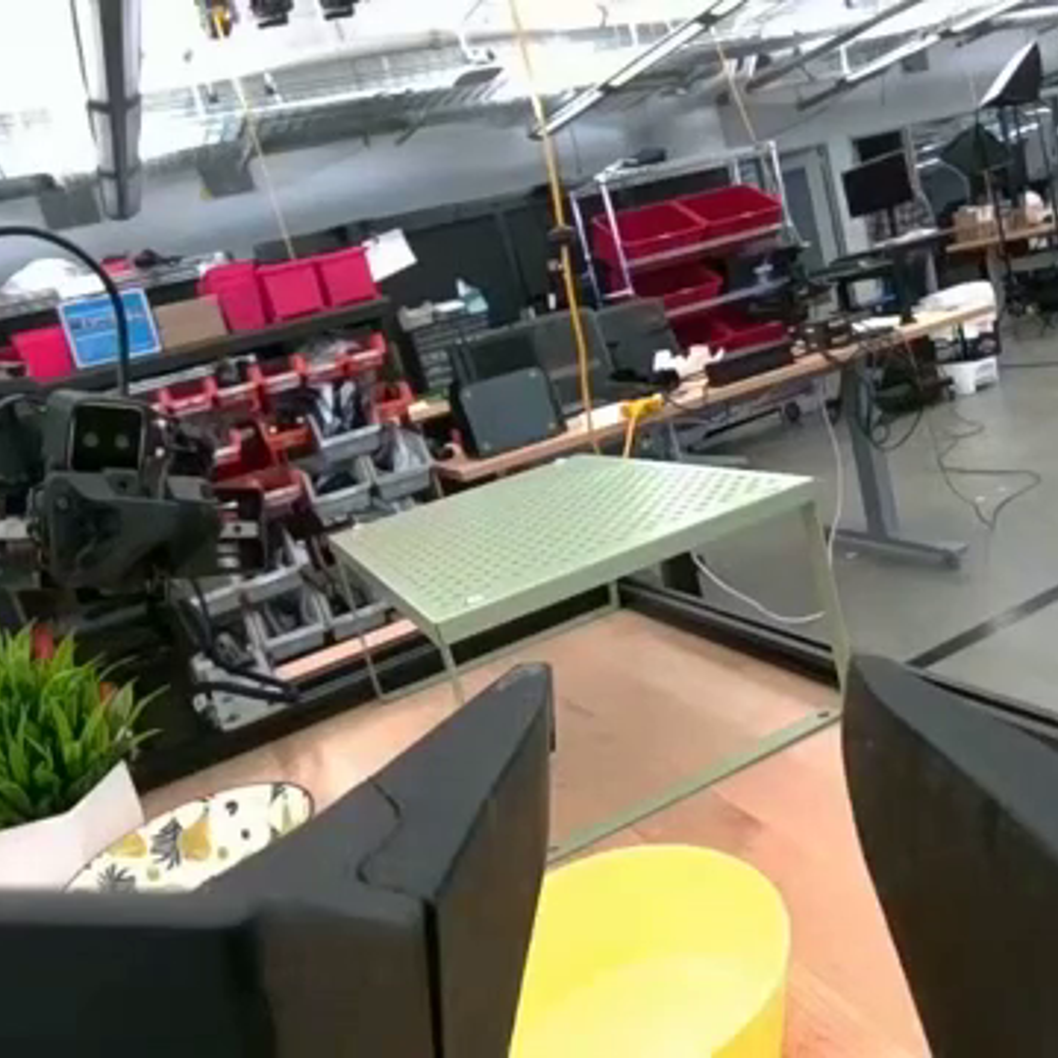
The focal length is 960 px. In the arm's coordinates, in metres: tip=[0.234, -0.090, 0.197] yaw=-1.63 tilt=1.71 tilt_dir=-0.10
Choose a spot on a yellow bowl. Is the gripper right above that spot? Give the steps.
Yellow bowl: at (653, 941)
Going straight down, the gripper lands: below the image
Offset right in the image ≈ -0.040 m
Offset up in the image ≈ 0.222 m
Image right, in the arm's axes = (cos(yaw), sin(yaw)) = (cos(-1.63), sin(-1.63)) = (-0.059, -0.998)
Image up, in the arm's axes = (-sin(yaw), cos(yaw)) = (0.998, -0.059)
Move = offset right × image right + offset up × image up = -0.040 × (-0.059, -0.998) + 0.222 × (0.998, -0.059) = (0.224, 0.027) m
Target = tip + move = (0.234, -0.090) + (0.224, 0.027) = (0.458, -0.063) m
Length of the move = √(0.224² + 0.027²) = 0.226 m
Lined up (within 0.02 m)? 0.226 ≥ 0.02, so no
